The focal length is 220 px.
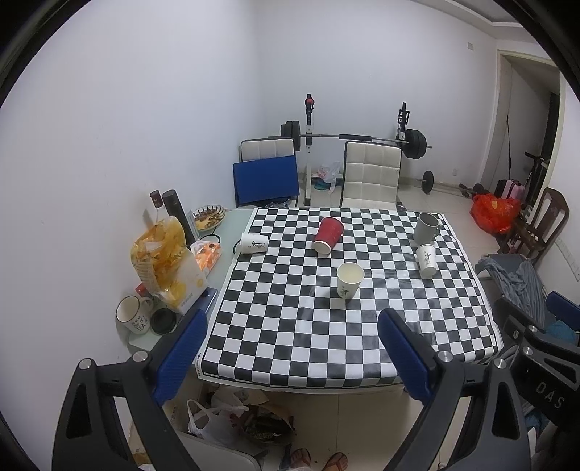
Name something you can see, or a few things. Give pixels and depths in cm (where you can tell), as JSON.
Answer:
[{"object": "white mug", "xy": [132, 319], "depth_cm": 47.3}, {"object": "snack bag", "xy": [165, 261], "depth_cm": 48.3}, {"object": "white paper cup", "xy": [349, 280], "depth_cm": 56.1}, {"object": "grey mug", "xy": [426, 228], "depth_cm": 69.7}, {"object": "checkered table", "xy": [290, 344], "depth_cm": 51.5}, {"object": "barbell rack", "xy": [348, 138]}]

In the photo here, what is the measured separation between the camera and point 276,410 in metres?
0.830

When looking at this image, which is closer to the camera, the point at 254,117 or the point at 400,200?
the point at 254,117

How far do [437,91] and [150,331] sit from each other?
10.221 feet

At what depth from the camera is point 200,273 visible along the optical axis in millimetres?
604

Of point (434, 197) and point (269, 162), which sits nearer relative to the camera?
point (269, 162)

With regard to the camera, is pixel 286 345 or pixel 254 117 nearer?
pixel 286 345

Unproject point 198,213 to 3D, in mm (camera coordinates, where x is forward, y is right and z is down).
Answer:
(945, -423, -143)

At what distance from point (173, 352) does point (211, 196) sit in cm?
119.0

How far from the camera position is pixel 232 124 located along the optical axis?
1304mm

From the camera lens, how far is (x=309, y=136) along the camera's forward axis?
204.1 centimetres

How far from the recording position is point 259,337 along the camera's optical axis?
0.534 meters

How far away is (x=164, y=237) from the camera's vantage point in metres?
0.458

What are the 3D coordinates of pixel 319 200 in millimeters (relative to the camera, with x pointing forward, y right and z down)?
(2332, 292, -473)

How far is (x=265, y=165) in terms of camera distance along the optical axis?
146.3cm

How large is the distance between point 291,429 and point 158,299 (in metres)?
0.773

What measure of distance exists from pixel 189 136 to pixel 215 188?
383mm

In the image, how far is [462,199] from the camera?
2.343m
